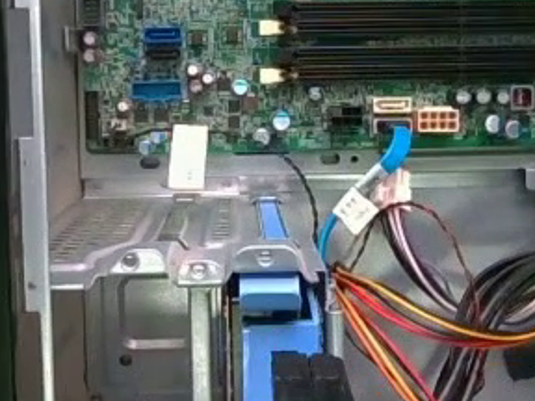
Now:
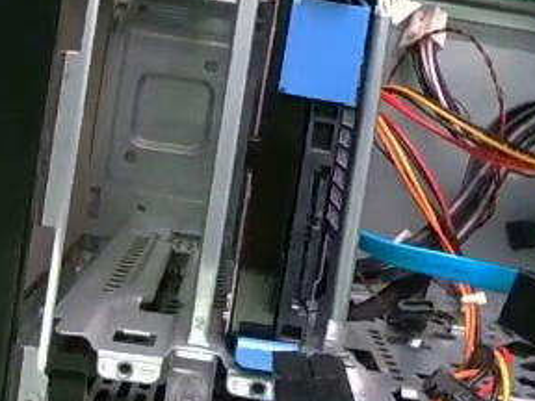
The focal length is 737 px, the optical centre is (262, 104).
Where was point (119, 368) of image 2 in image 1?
out of view
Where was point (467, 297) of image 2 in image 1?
out of view
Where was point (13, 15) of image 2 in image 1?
out of view
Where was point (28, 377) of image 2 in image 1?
out of view
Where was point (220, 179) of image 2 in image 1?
out of view
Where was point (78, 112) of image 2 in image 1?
out of view
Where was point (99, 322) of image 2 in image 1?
out of view
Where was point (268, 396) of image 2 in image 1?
out of view
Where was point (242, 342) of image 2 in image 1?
out of view
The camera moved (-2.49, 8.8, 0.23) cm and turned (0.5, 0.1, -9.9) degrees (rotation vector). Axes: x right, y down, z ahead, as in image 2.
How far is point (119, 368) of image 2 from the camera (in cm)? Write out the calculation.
In image 1: out of view, so can't triangulate
Depth by eye ~ 19.7 cm
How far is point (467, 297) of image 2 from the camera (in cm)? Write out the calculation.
In image 1: out of view, so can't triangulate
Depth by eye ~ 27.4 cm
